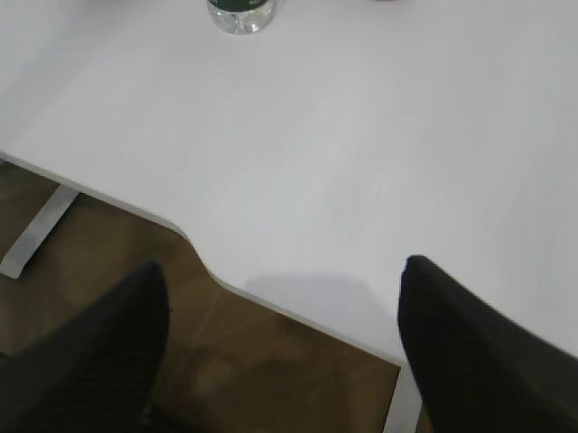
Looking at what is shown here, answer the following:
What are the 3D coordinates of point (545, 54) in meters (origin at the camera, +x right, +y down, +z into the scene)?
(0.191, -0.110, 0.336)

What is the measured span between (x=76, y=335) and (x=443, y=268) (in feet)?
0.732

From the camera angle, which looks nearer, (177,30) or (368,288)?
(368,288)

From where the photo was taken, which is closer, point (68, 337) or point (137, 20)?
point (68, 337)

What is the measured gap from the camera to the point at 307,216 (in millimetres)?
284

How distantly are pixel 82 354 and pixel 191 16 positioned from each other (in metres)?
0.358

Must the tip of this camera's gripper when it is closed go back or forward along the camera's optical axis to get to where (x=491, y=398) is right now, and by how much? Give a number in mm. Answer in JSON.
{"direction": "back", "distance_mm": 47}

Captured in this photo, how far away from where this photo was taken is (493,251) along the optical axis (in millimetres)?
266

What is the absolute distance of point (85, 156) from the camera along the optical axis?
31.8 centimetres

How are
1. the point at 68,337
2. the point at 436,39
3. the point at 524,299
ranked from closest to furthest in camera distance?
1. the point at 68,337
2. the point at 524,299
3. the point at 436,39

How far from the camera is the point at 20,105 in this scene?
13.66 inches

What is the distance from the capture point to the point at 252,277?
0.267m

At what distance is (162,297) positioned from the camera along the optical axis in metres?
0.114

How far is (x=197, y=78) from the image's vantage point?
0.345 m

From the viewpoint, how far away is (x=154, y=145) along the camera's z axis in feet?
1.041

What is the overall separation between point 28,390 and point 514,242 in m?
0.266

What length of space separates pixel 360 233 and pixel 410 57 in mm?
154

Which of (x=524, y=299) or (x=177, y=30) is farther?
(x=177, y=30)

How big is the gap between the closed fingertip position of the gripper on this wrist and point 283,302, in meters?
0.142

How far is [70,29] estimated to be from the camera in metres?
0.386

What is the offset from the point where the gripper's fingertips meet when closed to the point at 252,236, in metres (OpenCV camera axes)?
(-0.023, -0.002, 0.158)

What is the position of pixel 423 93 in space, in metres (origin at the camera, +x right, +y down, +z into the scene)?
(0.096, -0.078, 0.325)

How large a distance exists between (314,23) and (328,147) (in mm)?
122

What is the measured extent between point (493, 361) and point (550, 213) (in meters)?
0.239

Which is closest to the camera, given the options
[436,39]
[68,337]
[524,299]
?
[68,337]

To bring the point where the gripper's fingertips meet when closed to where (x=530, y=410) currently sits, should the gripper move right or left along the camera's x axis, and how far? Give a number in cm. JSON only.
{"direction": "right", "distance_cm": 3.5}

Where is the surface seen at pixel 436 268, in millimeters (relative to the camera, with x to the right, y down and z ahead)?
(36, 17, 111)
